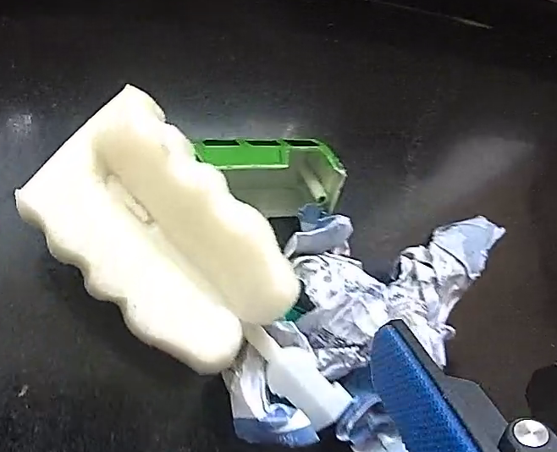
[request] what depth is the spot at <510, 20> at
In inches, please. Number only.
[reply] 12.7
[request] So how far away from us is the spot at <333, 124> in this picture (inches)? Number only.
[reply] 9.4
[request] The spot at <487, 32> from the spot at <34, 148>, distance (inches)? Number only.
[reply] 11.7
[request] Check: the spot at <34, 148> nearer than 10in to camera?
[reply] yes
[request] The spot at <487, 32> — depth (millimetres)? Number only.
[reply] 324
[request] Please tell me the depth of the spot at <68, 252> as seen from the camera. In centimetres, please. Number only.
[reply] 13.4
